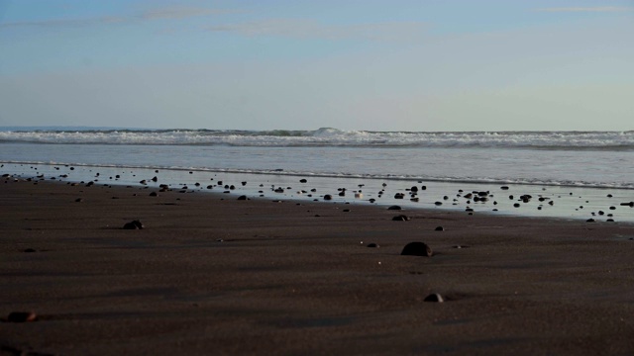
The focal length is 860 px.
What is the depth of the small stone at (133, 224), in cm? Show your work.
Edges: (122, 227), (143, 227)
Actual size ~ 17.6 cm
Apparent size = 143 - 122 = 21 px
Distance from the camera = focal length * actual size / apparent size = 860 * 17.6 / 21 = 720.8 cm
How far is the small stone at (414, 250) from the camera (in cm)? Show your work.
Edges: (401, 250), (432, 252)
Actual size ~ 19.7 cm
Apparent size = sqrt((432 - 401)**2 + (252 - 250)**2) = 31 px
Distance from the camera = focal length * actual size / apparent size = 860 * 19.7 / 31 = 546.5 cm
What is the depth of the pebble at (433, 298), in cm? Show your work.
Edges: (423, 299), (444, 300)
Actual size ~ 9.4 cm
Apparent size = sqrt((444 - 423)**2 + (300 - 299)**2) = 21 px
Distance from the camera = focal length * actual size / apparent size = 860 * 9.4 / 21 = 385.0 cm
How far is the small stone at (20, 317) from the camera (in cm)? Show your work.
Edges: (7, 317), (37, 317)
Actual size ~ 11.5 cm
Apparent size = 37 - 7 = 30 px
Distance from the camera = focal length * actual size / apparent size = 860 * 11.5 / 30 = 329.7 cm
